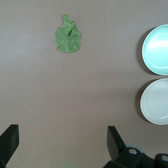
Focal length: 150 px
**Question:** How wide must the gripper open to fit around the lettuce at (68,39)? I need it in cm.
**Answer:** approximately 10.2 cm

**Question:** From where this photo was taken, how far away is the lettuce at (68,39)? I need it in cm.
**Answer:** approximately 60.3 cm

